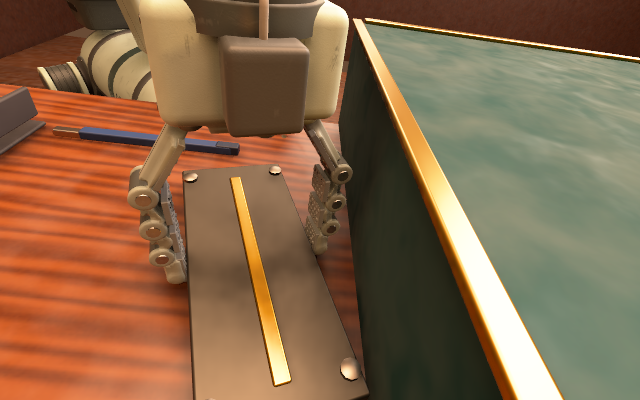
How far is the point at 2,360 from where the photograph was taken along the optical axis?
0.589ft

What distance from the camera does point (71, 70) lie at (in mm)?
843

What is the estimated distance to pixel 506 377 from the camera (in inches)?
2.70

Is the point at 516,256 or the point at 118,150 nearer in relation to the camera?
the point at 516,256

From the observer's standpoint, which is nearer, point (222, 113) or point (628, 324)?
point (628, 324)

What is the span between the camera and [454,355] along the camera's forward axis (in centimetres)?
10.0

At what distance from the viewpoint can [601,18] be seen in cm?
319.5

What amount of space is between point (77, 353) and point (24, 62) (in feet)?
10.19

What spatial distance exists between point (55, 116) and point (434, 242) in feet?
1.49

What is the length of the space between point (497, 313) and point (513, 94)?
0.22 meters

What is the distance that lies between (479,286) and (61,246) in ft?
0.92

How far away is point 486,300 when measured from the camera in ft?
0.27

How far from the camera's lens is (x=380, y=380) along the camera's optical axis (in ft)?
0.55

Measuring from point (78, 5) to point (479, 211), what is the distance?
0.99 meters

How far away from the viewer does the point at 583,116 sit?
22.3cm

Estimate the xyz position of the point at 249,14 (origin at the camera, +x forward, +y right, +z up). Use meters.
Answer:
(0.119, -0.025, 0.067)

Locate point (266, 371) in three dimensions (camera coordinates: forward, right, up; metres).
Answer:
(0.180, -0.029, -0.093)

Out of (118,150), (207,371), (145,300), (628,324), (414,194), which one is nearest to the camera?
(628,324)

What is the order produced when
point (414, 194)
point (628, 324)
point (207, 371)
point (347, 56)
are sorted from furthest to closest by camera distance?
point (347, 56) → point (207, 371) → point (414, 194) → point (628, 324)

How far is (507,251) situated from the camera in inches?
4.18

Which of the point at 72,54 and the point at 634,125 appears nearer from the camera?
the point at 634,125

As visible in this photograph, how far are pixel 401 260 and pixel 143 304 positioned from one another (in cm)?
17.0

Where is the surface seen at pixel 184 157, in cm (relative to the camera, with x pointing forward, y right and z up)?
(35.4, -14.5, 4.5)
